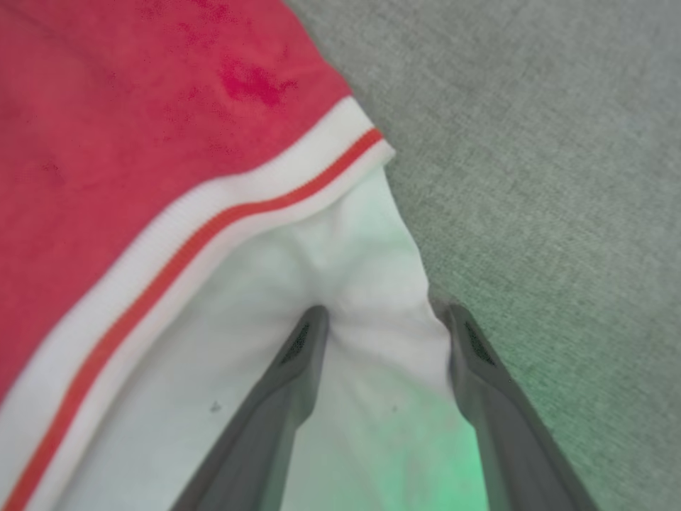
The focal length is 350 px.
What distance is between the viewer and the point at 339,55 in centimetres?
10.9

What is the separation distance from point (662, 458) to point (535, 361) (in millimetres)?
60

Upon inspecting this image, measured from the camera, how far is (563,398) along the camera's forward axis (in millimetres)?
104

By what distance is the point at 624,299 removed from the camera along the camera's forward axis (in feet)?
0.35

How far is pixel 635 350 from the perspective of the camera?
0.10 m

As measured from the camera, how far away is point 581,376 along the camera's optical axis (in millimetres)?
104

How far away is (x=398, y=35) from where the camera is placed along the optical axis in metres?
0.11

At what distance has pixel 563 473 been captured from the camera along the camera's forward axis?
0.187 feet

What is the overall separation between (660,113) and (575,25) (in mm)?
44

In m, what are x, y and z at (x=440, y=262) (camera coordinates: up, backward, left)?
(-0.002, -0.106, -0.031)

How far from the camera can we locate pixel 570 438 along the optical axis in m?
0.10

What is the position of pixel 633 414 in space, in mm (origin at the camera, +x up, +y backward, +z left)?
(-53, -105, -97)

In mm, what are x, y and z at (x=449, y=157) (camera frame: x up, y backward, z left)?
(30, -106, -34)

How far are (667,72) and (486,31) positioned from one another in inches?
2.83

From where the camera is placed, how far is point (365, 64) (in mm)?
108

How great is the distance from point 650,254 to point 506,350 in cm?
6.1

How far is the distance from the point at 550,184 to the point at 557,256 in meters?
0.02

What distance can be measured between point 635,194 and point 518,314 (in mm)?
60
